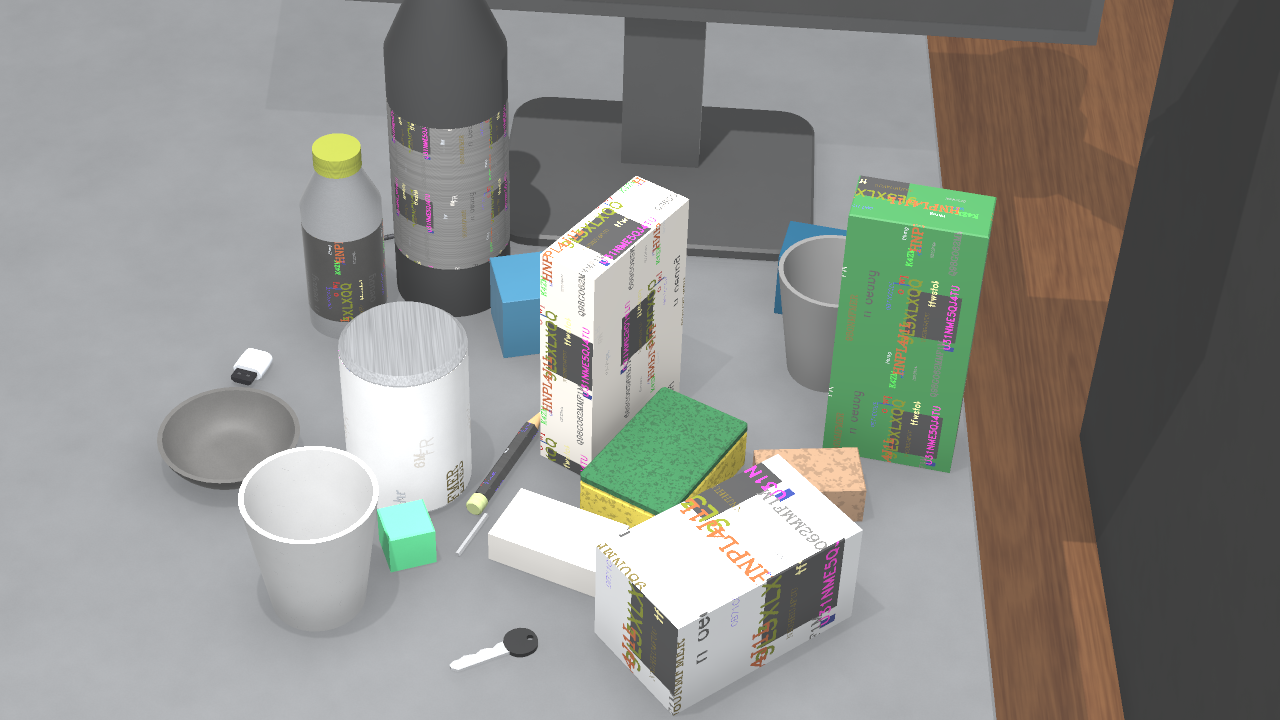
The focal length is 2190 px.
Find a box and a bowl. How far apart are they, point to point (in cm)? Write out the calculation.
Box: pixel (551, 540), depth ≈ 125.4 cm
Bowl: pixel (225, 435), depth ≈ 134.0 cm
Offset in the image plane ≈ 21.1 cm
Depth offset = 134.0 - 125.4 = 8.6 cm
Distance = √(offset in the image plane² + depth offset²) = √(21.1² + 8.6²) = 22.8 cm
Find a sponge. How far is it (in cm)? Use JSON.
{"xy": [663, 459], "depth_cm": 129.0}
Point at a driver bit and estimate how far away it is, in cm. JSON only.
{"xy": [471, 534], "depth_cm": 128.3}
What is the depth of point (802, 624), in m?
1.217
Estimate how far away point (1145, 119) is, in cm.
290.5
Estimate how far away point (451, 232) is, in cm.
139.1
